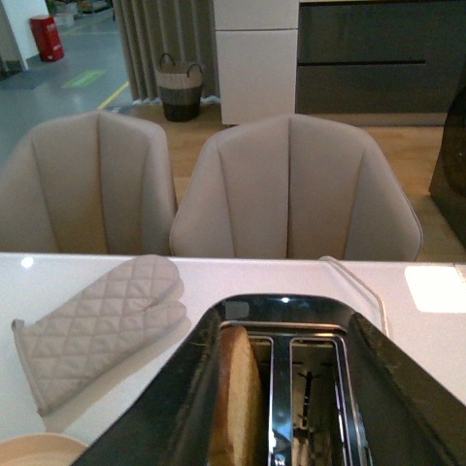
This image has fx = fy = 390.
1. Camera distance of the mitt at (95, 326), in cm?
54.1 centimeters
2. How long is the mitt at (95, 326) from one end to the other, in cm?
24.6 centimeters
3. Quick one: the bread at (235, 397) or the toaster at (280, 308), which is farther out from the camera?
The toaster
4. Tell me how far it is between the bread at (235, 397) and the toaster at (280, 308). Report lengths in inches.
4.5 inches
